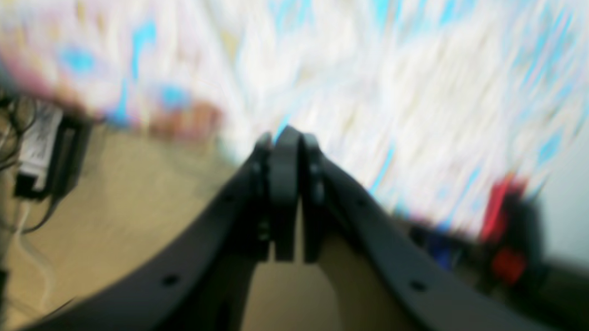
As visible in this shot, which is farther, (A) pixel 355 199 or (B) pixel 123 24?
(B) pixel 123 24

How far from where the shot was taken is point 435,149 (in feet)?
0.742

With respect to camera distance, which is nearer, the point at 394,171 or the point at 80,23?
the point at 80,23

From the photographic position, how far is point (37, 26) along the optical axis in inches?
5.30

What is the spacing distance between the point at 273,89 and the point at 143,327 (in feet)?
0.486

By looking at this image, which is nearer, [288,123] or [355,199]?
[355,199]

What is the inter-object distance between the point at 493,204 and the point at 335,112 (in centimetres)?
18.0

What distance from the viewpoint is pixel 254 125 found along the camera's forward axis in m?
0.180

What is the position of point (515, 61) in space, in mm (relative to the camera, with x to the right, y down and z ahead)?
(160, -75, 222)

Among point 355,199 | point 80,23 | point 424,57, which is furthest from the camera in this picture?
point 424,57

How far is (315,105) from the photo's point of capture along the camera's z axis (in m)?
0.187

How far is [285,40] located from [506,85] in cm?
17.2

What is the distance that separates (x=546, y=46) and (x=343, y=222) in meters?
0.250

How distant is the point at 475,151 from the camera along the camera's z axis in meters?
0.239

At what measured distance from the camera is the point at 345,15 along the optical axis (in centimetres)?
17.6

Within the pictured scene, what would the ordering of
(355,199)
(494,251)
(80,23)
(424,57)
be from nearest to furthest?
1. (355,199)
2. (80,23)
3. (424,57)
4. (494,251)

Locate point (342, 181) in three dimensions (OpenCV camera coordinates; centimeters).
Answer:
(1.4, 0.5, 9.1)

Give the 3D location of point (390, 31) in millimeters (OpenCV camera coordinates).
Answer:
(58, -81, 187)

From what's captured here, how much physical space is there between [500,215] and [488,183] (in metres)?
0.040

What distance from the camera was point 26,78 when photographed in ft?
0.458

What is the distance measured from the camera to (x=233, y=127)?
17.6 cm

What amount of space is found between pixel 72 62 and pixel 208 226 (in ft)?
0.414

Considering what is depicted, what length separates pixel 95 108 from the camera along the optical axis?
15.2 cm
